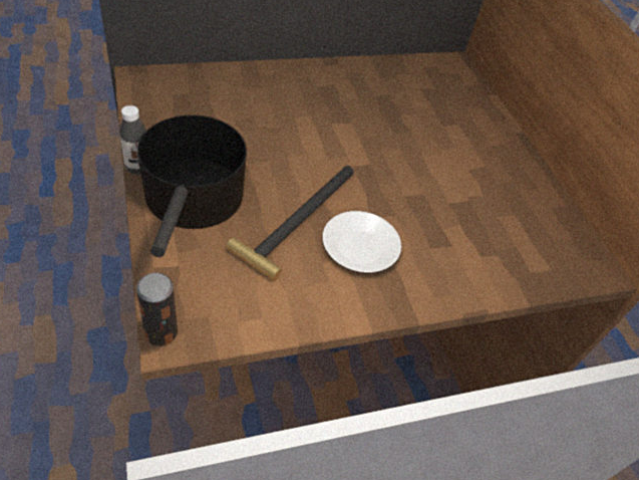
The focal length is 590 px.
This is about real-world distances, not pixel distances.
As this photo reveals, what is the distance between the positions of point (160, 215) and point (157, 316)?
28.6 centimetres

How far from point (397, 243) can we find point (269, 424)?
2.912 ft

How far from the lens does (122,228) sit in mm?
2166

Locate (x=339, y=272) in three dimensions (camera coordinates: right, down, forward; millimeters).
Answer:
(37, 60, 1090)

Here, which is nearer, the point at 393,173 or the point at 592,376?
the point at 592,376

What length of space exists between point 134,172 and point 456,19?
37.19 inches

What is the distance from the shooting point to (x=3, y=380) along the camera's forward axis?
5.695ft

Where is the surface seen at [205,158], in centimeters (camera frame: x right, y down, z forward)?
(-24.0, -17.1, 122.6)

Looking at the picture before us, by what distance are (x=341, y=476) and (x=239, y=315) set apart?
13.05 inches

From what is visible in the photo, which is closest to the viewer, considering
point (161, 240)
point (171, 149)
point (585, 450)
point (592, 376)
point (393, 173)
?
point (592, 376)

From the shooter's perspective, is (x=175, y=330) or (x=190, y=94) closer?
(x=175, y=330)

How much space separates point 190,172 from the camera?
1.20 metres

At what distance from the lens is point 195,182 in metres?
1.19

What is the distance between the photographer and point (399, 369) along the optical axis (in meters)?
1.94

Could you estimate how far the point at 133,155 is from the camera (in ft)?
3.75

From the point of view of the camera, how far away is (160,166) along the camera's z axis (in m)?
1.19

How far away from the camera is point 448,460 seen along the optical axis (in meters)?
0.86
